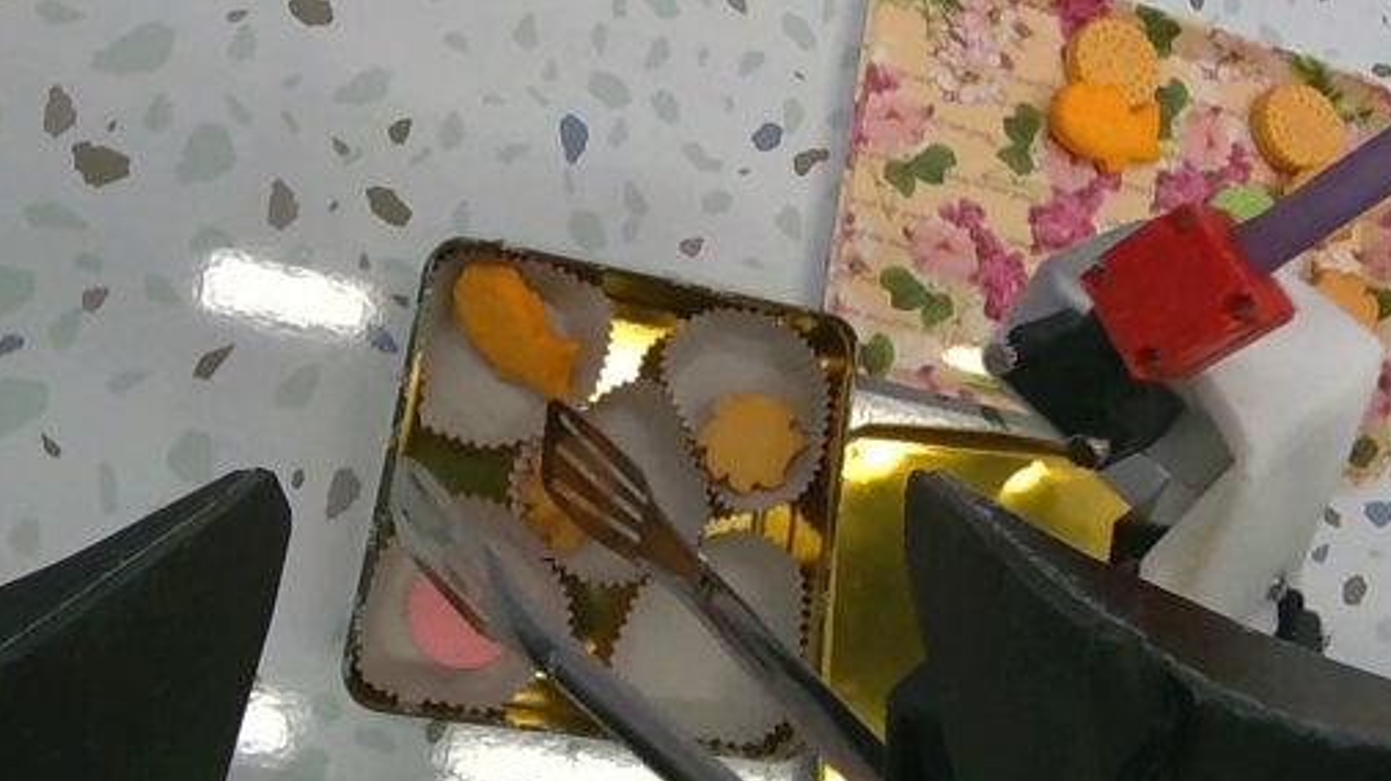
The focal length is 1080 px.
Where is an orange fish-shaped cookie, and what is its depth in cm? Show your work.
Location: (1092, 119)
Edges: (1052, 105), (1159, 148)
Size in pixels = √((1159 - 1052)² + (148 - 105)²) = 115 px
Actual size ≈ 5.7 cm
Distance = focal length · actual size / size in pixels = 1080 · 5.7 / 115 = 53.5 cm
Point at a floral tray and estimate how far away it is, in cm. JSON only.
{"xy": [958, 193], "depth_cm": 49.8}
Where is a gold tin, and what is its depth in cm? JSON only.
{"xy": [652, 306], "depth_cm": 43.0}
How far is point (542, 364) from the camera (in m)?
0.416
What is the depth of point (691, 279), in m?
0.467
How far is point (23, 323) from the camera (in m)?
0.407
